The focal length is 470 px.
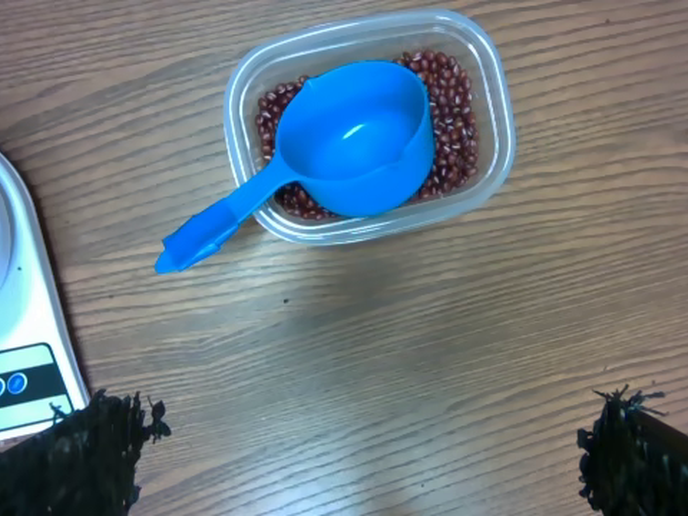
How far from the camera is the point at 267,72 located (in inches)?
10.22

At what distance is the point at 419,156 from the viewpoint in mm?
242

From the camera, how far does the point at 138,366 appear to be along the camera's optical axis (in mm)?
340

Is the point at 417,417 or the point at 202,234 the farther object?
the point at 417,417

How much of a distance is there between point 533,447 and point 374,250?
0.660 feet

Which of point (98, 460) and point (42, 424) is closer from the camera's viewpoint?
point (98, 460)

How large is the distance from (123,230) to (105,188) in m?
0.031

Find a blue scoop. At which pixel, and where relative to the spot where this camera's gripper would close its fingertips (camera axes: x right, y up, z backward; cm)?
[354,136], offset (0.2, 11.2, -20.2)

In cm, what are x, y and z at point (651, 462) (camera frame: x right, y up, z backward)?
(5.2, -3.5, -7.6)

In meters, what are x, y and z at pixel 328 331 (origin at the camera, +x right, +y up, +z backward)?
(-0.010, -0.054, -0.342)

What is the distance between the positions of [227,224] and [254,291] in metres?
0.100

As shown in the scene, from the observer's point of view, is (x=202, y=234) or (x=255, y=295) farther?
(x=255, y=295)

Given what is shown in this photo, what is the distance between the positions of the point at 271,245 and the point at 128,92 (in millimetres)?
141

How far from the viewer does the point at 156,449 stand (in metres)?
0.346

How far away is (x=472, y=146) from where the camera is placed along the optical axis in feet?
0.939

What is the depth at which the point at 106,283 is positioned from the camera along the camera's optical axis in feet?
1.094

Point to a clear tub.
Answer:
[490,86]

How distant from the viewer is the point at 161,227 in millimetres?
331

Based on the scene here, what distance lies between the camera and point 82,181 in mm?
327
